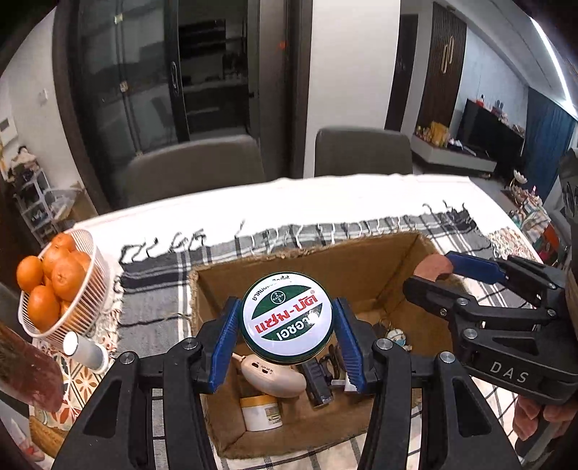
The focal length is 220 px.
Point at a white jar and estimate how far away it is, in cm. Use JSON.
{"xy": [261, 411], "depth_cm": 17.8}
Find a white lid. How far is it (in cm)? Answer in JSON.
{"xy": [287, 318], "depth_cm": 10.3}
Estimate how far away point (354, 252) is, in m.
0.21
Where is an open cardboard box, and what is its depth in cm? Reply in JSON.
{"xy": [361, 264], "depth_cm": 22.7}
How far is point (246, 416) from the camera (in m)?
0.18
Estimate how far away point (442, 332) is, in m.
0.19
